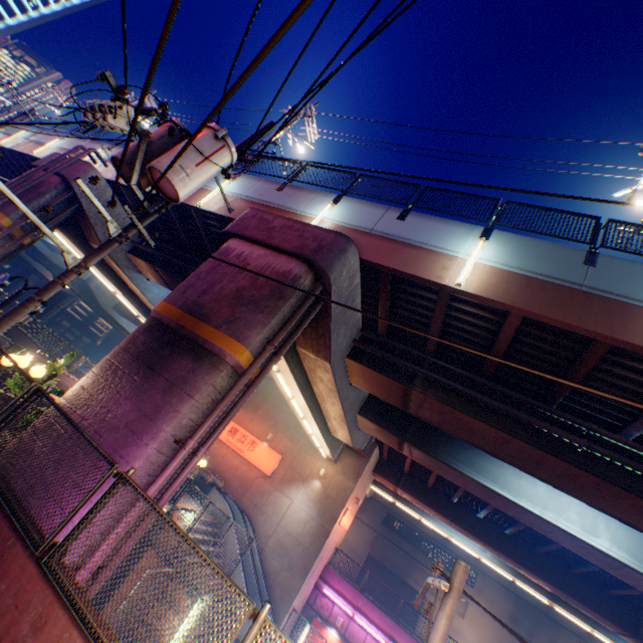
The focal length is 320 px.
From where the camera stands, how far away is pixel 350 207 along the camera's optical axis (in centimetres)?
1098

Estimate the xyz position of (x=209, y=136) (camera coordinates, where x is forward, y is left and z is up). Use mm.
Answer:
(6312, 2200, 3640)

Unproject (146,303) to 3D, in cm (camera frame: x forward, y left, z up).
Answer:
(2116, 1154, 116)

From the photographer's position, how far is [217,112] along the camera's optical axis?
2.49m

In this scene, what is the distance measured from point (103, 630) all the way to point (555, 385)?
10.2 meters

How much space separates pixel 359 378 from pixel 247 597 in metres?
9.33

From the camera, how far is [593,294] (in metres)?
7.47

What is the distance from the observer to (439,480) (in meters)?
22.0

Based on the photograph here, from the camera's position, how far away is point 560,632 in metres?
32.4

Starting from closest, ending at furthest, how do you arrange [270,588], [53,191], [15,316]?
[15,316], [53,191], [270,588]

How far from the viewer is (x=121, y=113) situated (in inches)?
209

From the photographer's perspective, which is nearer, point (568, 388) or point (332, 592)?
point (568, 388)

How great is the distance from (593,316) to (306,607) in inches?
950

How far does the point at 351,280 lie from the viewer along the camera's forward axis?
948 centimetres

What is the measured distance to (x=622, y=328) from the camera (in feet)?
22.6

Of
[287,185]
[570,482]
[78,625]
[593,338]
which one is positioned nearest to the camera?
[78,625]

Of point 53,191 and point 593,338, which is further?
point 53,191

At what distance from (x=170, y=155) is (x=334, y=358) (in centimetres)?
709

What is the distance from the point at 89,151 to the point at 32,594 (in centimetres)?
1820

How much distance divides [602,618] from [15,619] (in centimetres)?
2792

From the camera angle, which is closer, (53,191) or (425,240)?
(425,240)

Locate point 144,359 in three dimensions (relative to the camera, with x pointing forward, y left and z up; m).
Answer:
(7.56, 4.17, -0.89)

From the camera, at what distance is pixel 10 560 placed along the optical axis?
387 centimetres
